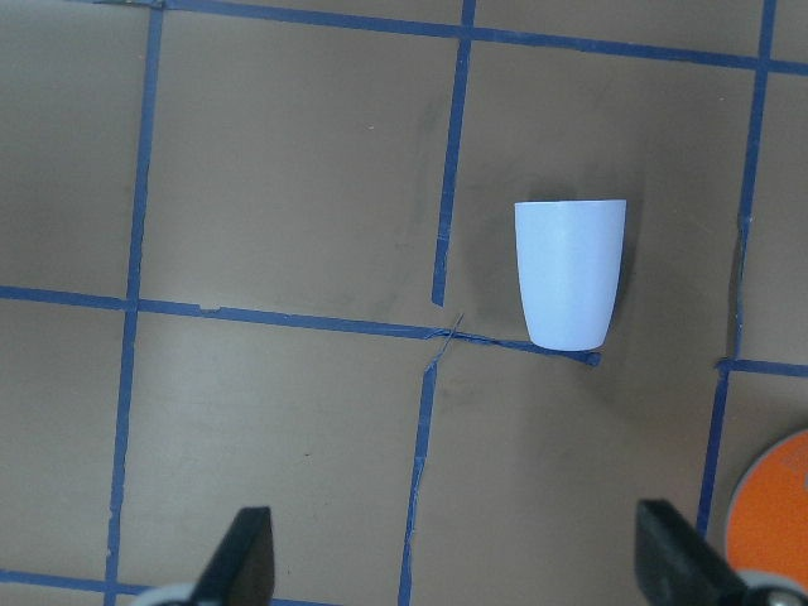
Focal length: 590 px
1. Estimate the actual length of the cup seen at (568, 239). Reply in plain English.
Lengthwise, the cup seen at (568, 239) comes in at around 105mm.
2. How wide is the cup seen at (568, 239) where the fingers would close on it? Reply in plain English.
From the image, the width of the cup seen at (568, 239) is estimated at 68mm.
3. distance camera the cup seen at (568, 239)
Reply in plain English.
The cup seen at (568, 239) lies at roughly 399mm from the camera.
